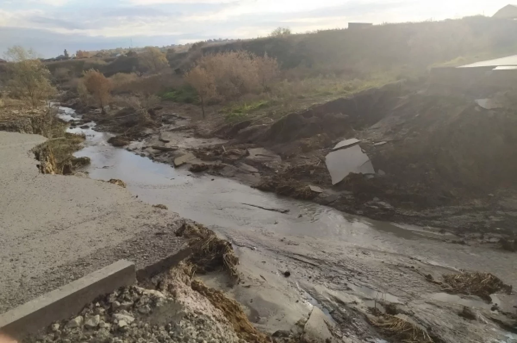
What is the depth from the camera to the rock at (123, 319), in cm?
349.0
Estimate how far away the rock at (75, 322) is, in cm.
335.0
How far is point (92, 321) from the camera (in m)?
3.379
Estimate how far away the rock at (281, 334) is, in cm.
527.7
